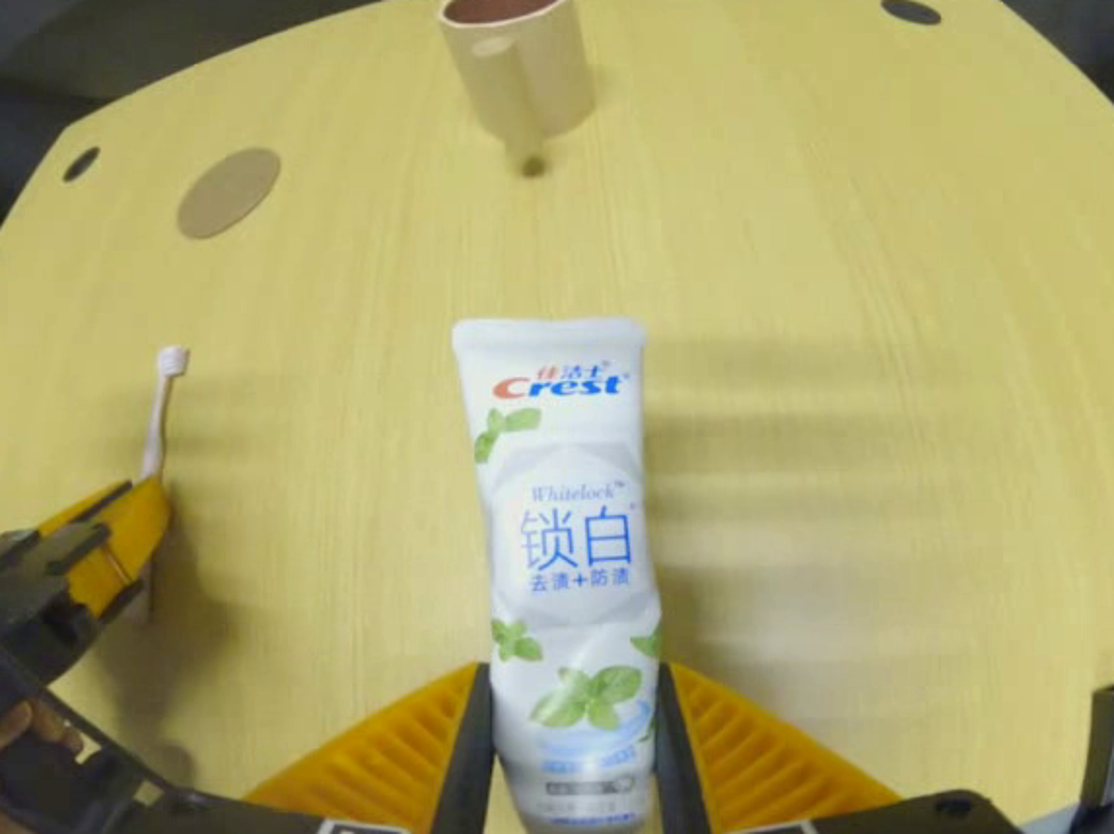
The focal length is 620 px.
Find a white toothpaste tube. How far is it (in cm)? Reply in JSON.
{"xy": [562, 547], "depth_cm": 11.9}
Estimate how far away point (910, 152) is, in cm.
27.9
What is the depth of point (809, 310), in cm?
25.1
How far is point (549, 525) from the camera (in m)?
0.120
